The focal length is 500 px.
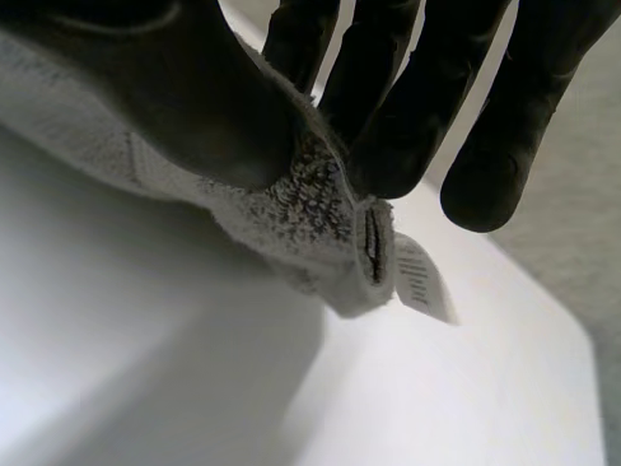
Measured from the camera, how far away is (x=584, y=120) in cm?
62.3

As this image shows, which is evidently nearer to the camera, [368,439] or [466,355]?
[368,439]

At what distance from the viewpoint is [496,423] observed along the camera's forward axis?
1.310ft

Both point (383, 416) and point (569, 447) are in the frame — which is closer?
point (383, 416)

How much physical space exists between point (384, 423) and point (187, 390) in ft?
0.442

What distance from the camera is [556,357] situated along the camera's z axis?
0.564 metres

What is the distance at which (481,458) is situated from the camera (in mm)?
356

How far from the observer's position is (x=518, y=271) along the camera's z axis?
2.281 feet

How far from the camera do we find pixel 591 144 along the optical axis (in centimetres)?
62.8

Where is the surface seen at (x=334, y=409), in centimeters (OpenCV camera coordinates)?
(1.5, 10.8, 30.7)

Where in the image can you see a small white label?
(423, 279)

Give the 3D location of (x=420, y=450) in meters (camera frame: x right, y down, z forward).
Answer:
(0.072, 0.142, 0.326)

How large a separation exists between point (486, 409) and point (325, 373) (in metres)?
0.165

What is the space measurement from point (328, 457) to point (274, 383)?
0.051 metres

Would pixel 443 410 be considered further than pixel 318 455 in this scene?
Yes

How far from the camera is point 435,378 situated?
0.390 meters

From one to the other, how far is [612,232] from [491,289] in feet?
0.675

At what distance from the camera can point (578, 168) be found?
0.643 m
